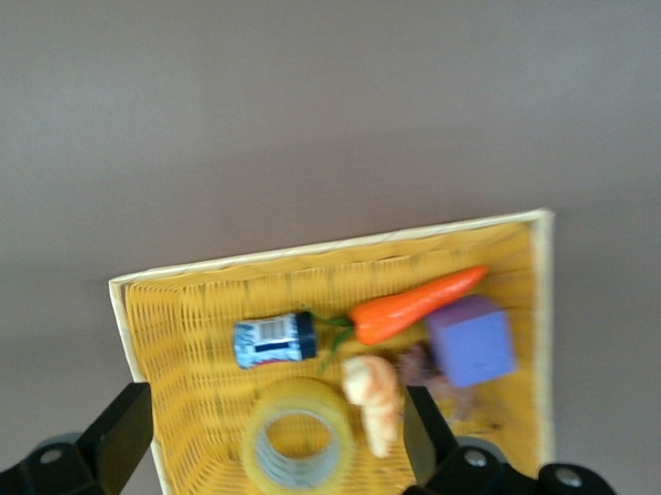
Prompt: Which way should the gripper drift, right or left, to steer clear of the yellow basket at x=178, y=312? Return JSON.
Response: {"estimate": "right"}

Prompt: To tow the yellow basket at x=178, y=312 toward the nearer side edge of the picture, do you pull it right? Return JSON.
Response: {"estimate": "no"}

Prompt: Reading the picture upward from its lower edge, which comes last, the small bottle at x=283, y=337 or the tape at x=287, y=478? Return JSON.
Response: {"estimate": "the small bottle"}

